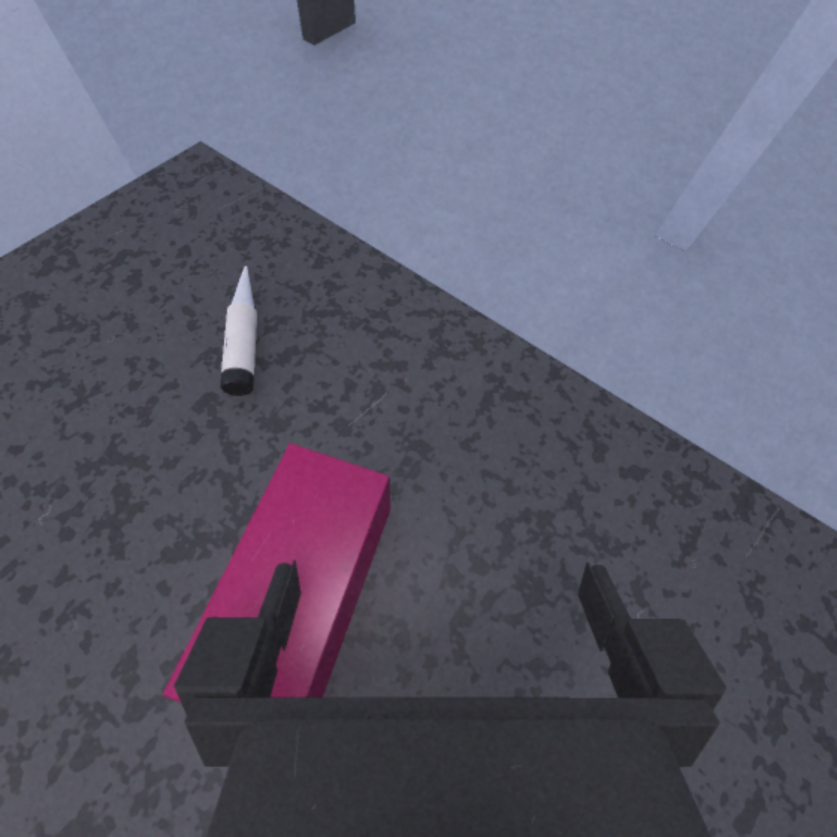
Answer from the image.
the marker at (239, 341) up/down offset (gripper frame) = 3.7 centimeters up.
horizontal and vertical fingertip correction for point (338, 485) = 3.9 centimeters left, then 1.1 centimeters up.
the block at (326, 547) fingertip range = 4.4 centimeters.
